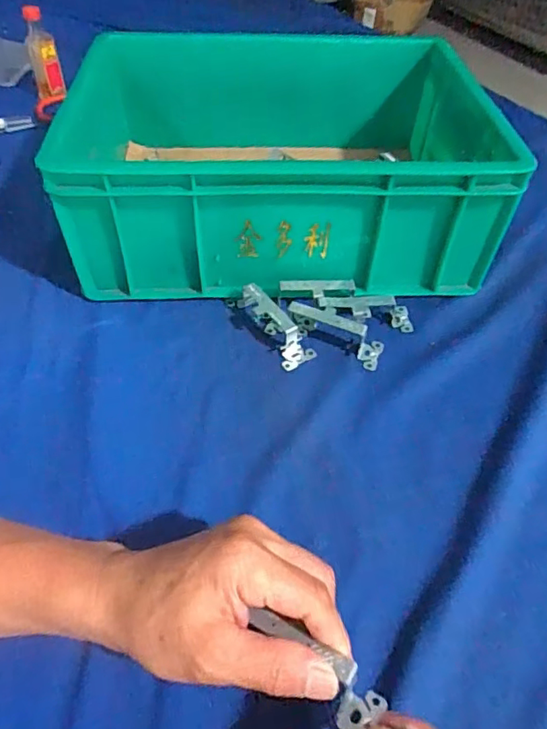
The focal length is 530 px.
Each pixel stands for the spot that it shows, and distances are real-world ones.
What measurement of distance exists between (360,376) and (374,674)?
0.221 meters

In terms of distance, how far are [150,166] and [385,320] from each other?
0.250 metres

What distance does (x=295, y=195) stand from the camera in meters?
0.430

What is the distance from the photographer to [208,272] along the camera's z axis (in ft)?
1.631

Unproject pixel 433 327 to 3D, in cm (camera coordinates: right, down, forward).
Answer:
(15.1, -3.6, 50.0)

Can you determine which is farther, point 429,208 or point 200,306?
point 200,306

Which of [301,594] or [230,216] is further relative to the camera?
[230,216]

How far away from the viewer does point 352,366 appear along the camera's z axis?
18.40 inches

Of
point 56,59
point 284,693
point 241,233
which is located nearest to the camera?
point 284,693

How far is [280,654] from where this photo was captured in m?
0.267

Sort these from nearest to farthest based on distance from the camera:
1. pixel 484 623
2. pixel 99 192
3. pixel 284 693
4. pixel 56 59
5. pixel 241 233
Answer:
pixel 284 693 < pixel 484 623 < pixel 99 192 < pixel 241 233 < pixel 56 59

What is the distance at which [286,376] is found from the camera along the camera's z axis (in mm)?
459

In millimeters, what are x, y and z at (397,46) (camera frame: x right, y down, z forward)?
(144, -370, 593)

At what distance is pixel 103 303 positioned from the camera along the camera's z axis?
1.640 feet

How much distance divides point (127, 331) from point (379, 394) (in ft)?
0.762

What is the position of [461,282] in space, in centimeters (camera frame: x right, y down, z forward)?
(18.5, -8.2, 51.7)

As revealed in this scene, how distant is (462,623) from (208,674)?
0.519ft

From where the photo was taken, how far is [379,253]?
1.592 feet

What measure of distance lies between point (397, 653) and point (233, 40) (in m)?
0.601

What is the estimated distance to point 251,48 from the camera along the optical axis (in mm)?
580

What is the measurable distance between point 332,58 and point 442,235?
0.284 m

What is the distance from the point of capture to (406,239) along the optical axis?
475 mm

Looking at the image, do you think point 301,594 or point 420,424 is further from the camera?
point 420,424
